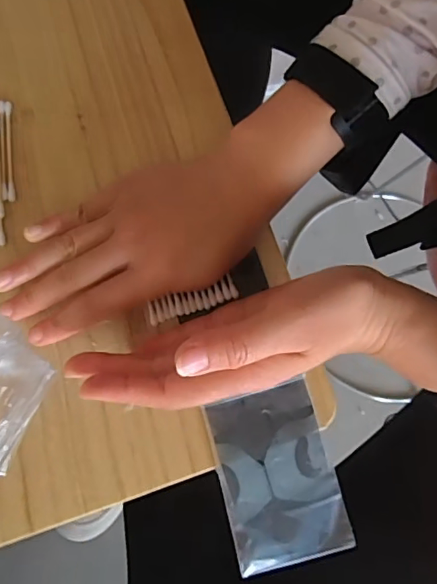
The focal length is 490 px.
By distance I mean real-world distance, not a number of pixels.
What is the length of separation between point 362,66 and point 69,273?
196 mm

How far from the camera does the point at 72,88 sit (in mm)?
317

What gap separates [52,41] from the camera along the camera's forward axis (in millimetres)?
322

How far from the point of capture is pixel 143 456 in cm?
29.9

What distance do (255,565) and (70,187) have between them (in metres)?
0.25

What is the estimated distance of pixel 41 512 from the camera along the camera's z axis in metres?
0.28

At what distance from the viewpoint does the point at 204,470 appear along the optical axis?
0.30 metres

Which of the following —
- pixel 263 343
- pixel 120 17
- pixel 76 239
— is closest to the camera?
pixel 263 343

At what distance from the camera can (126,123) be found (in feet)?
1.05

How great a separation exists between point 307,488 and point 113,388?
13.2cm

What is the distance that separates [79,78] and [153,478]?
0.26 metres

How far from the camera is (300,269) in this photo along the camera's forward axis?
0.87m

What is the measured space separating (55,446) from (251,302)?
0.470 ft

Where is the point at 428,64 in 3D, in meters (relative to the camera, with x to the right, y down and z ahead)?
(0.112, -0.122, 0.255)

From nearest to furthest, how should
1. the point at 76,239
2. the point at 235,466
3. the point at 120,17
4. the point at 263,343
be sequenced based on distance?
the point at 263,343, the point at 76,239, the point at 235,466, the point at 120,17

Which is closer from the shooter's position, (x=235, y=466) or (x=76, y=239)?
(x=76, y=239)

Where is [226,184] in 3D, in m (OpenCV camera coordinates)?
(0.004, -0.061, 0.271)

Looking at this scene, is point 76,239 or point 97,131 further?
point 97,131

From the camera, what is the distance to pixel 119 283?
0.27 meters

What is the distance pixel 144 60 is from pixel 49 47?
0.232 feet

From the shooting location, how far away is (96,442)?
29.8 centimetres

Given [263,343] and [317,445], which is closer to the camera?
[263,343]

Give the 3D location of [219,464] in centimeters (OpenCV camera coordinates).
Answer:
(-0.1, 9.7, 29.9)
